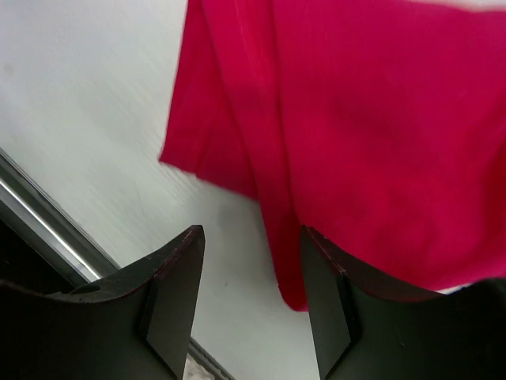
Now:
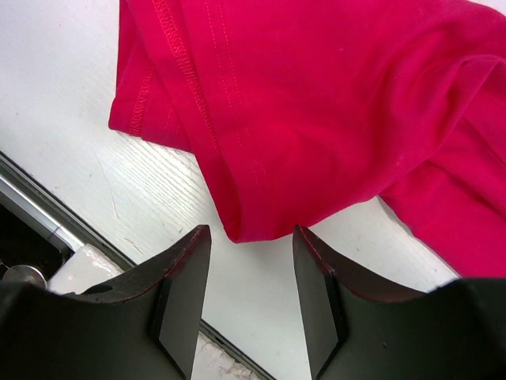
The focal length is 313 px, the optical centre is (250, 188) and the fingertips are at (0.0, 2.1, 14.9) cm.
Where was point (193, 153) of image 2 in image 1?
[258, 200]
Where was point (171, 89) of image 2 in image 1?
[244, 122]
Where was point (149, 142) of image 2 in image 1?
[206, 182]
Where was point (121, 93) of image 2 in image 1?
[178, 125]
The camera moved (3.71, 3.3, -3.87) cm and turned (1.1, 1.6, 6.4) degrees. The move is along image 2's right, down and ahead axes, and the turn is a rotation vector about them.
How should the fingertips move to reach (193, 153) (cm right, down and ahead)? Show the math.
Same point in image 1: (258, 200)
Lens distortion: small
With the camera's turn undone = (258, 200) rotated by (-1.1, -1.6, -6.4) degrees = (251, 206)
Shift in x = 251 − 193 = 58 px
Pixels from centre = 251 − 250 = 1 px
Depth = (focal length × move right − pixels from centre × move ahead) ÷ shift = (313 × 3.71 − 1 × (-3.87)) ÷ 58 = (1161.23 − (-3.87)) ÷ 58 = 1165.1 ÷ 58 = 20.1 cm
Right of the camera = (x − centre x) × depth ÷ focal length = (193 − 250) × 20.1 ÷ 313 = -3.7 cm
Down from the camera = (y − centre y) × depth ÷ focal length = (153 − 188) × 20.1 ÷ 313 = -2.2 cm
Offset = (right, down, depth) − fingertips = (-3.7, -2.2, 20.1) − (0.0, 2.1, 14.9) = (-3.7, -4.3, 5.2) cm
Would the fingertips close on that exact spot? no
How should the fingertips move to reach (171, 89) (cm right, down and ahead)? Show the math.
Same point in image 1: (244, 122)
Lens distortion: small
With the camera's turn undone = (244, 122) rotated by (-1.1, -1.6, -6.4) degrees = (228, 130)
Shift in x = 228 − 171 = 57 px
Pixels from centre = 228 − 250 = -22 px
Depth = (focal length × move right − pixels from centre × move ahead) ÷ shift = (313 × 3.71 − (-22) × (-3.87)) ÷ 57 = (1161.23 − 85.14) ÷ 57 = 1076.09 ÷ 57 = 18.9 cm
Right of the camera = (x − centre x) × depth ÷ focal length = (171 − 250) × 18.9 ÷ 313 = -4.8 cm
Down from the camera = (y − centre y) × depth ÷ focal length = (89 − 188) × 18.9 ÷ 313 = -6.0 cm
Offset = (right, down, depth) − fingertips = (-4.8, -6.0, 18.9) − (0.0, 2.1, 14.9) = (-4.8, -8.1, 4.0) cm
Would the fingertips close on that exact spot? no
